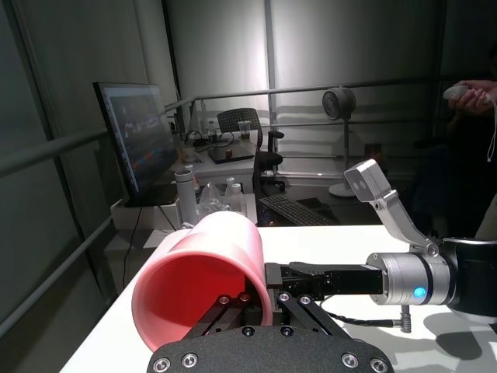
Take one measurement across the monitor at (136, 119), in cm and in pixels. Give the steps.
Real size ≈ 36.2 cm
Edges: (125, 83), (155, 180)
Size in pixels = √((155 − 125)² + (180 − 83)²) = 102 px
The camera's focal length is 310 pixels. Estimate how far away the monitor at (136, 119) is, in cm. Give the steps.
Distance = focal length × real size ÷ size in pixels = 310 × 36.2 ÷ 102 = 110.0 cm
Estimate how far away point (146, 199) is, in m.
1.24
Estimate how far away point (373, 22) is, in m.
2.81
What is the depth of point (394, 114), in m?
3.03
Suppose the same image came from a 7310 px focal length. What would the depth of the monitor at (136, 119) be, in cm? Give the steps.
Distance = focal length × real size ÷ size in pixels = 7310 × 36.2 ÷ 102 = 2594.3 cm
